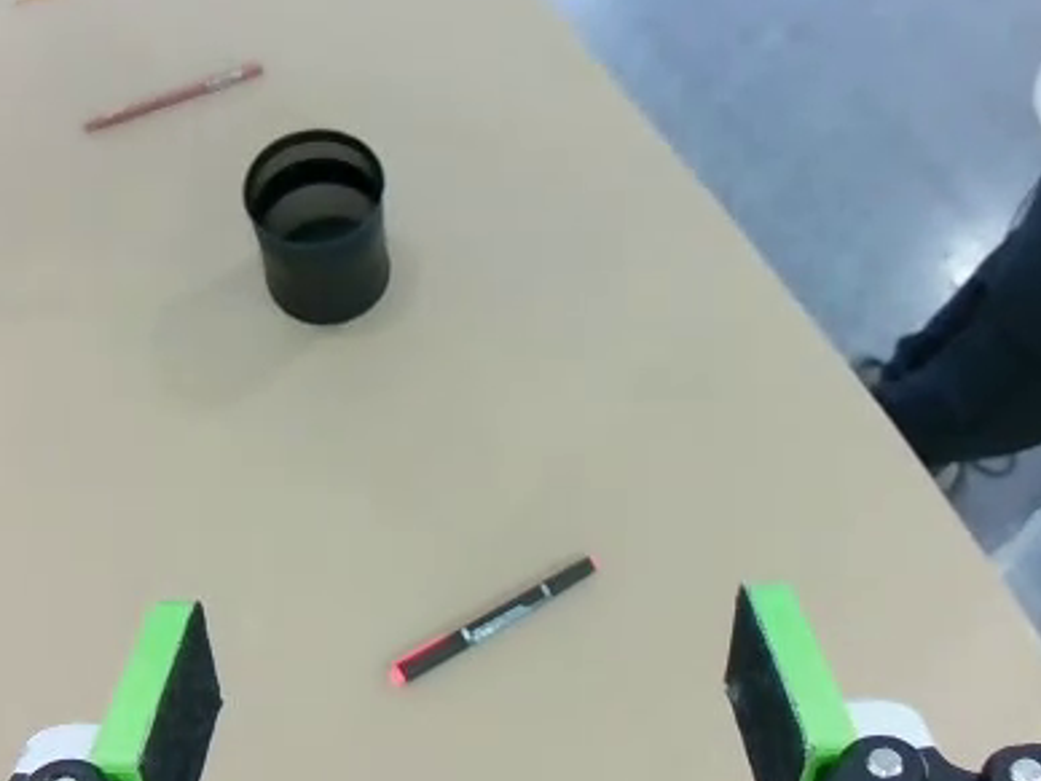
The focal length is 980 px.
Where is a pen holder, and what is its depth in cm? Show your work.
Position in the image: (315, 183)
Edges: (310, 133), (322, 323)
Apparent size = √((322 - 310)² + (323 - 133)²) = 190 px
True size ≈ 12.0 cm
Depth = focal length × true size / apparent size = 980 × 12.0 / 190 = 61.9 cm
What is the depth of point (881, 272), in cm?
178.3
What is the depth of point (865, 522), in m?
0.574
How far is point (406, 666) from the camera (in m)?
0.525
